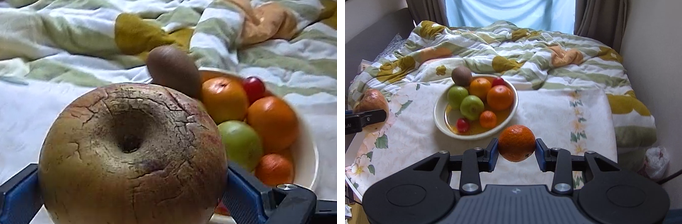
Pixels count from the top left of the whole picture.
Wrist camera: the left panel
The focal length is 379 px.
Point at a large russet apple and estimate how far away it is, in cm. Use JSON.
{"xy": [132, 171], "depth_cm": 11.6}
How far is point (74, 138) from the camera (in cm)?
12.5
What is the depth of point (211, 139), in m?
0.13
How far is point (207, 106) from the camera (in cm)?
36.3
